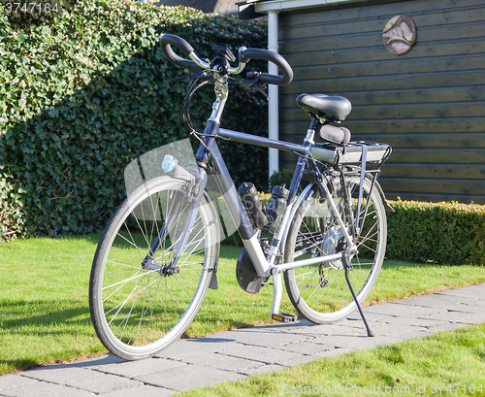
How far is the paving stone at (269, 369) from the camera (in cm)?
271.5
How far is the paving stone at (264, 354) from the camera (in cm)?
294.3
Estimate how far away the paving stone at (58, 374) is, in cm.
264.8
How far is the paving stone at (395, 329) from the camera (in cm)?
342.8
